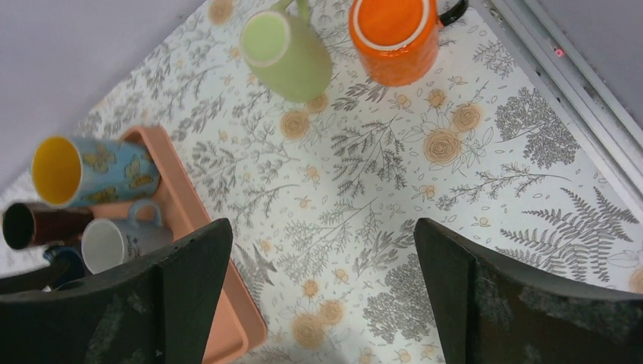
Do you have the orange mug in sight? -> Yes.
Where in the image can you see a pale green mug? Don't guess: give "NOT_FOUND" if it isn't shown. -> (287, 51)
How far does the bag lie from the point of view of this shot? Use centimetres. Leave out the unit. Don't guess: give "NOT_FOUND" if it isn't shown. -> NOT_FOUND
